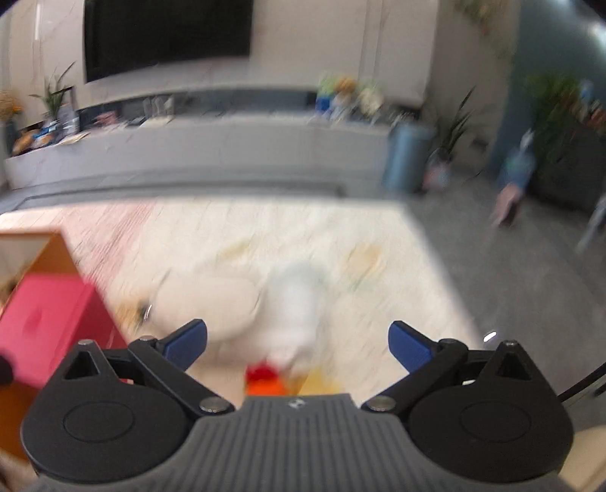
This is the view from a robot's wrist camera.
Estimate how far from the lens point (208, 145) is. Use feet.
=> 5.1
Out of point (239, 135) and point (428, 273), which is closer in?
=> point (428, 273)
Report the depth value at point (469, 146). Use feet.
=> 6.0
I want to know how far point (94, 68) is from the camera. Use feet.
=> 3.9
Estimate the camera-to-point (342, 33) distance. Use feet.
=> 4.4
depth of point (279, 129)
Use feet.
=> 5.0
